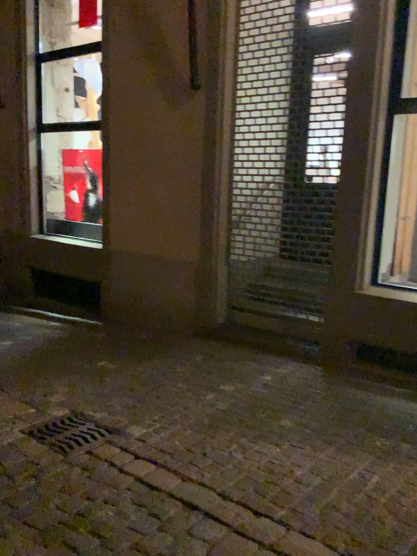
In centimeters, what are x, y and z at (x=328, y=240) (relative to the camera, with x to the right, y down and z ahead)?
(99, -31, 456)

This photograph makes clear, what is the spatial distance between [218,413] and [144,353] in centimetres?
139

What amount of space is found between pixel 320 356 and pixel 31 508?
2715mm

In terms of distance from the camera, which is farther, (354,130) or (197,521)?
(354,130)

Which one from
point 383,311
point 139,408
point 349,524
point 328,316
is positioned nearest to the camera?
point 349,524

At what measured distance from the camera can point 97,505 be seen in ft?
8.41

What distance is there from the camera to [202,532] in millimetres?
2368

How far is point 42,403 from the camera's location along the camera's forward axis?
380 cm

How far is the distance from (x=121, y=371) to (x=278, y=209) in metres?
1.94

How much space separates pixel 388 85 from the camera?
13.5ft

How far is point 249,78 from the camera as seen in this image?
4901 millimetres

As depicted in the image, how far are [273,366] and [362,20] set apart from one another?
2.68 m

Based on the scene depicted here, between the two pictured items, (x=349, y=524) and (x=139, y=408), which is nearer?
(x=349, y=524)

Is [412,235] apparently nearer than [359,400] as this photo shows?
No

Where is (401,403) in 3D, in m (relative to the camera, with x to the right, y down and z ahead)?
(1.27, 0.83, 3.64)

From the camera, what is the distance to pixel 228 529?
239 centimetres

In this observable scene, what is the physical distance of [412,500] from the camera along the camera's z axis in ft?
8.38

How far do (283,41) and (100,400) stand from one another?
10.7ft

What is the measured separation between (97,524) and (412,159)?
10.7ft

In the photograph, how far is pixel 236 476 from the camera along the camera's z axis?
280 cm

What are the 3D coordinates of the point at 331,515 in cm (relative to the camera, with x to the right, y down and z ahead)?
(54, 105, 244)

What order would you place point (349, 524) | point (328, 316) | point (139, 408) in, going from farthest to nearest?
point (328, 316), point (139, 408), point (349, 524)

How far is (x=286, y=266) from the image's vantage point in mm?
4906
